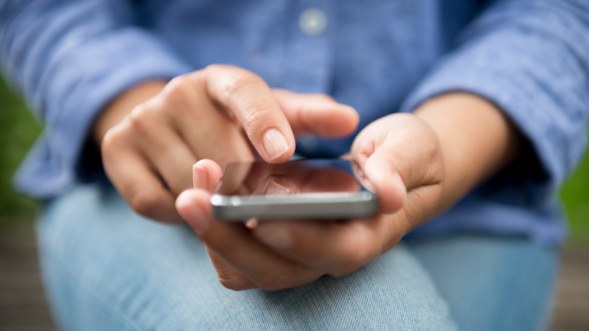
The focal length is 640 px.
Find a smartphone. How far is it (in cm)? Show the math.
Location: (294, 191)
Opposite edges: (212, 194), (374, 193)
Span in pixels = sqrt((374 - 212)^2 + (194 - 193)^2) = 162 px
Physical span: about 5.9 cm
Distance from the camera = focal length * physical span / span in pixels = 640 * 5.9 / 162 = 23.3 cm
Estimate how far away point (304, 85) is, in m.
0.360
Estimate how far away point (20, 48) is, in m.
0.366
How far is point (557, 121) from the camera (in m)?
0.327
